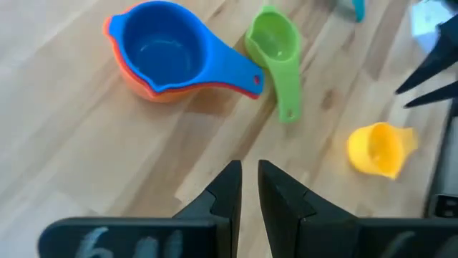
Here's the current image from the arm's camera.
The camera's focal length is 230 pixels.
### Rotate the picture 90 degrees anticlockwise: which edge, top or bottom, is the yellow cup at (382, 143) now closer to?
Options: bottom | top
top

### If I put my fingers on the right side of the blue plastic measuring cup at (175, 54), from the camera's view, are they between the blue plastic measuring cup at (175, 54) and the yellow cup at (382, 143)?
Options: yes | no
yes

### Discarding the one that sits higher in the picture, which of the yellow cup at (382, 143) or the blue plastic measuring cup at (175, 54) is kept?
Options: the blue plastic measuring cup | the yellow cup
the yellow cup

